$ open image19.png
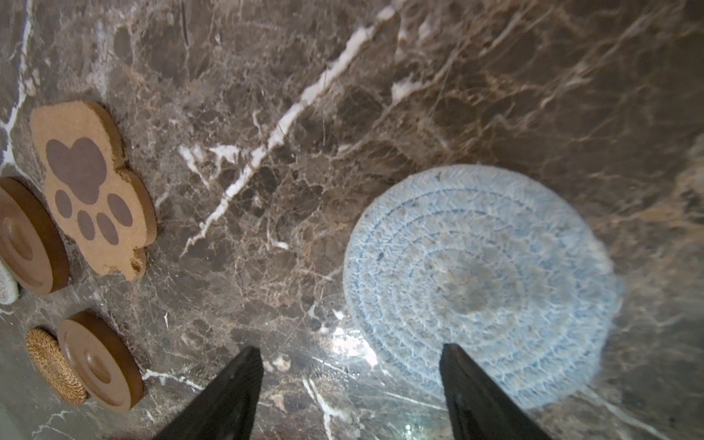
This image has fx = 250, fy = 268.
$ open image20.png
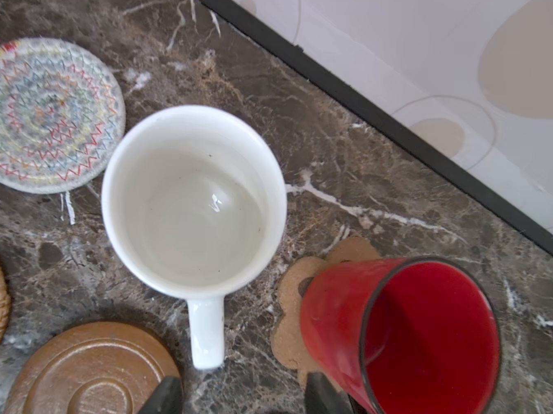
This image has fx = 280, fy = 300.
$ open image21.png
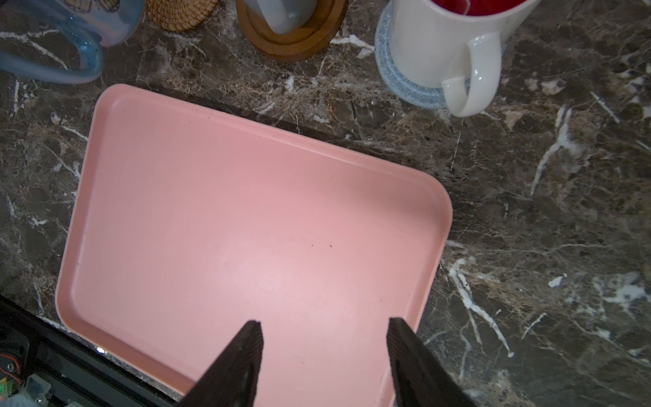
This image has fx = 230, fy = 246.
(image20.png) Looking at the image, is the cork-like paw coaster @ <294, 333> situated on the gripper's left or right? Right.
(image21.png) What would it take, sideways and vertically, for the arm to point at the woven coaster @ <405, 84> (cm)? 7.3 centimeters to the right / 8.4 centimeters up.
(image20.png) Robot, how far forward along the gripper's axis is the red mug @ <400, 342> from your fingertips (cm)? Around 8.8 centimeters.
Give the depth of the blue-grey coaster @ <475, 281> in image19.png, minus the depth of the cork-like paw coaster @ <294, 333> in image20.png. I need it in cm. -11.5 centimeters.
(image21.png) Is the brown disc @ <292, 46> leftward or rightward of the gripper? Left.
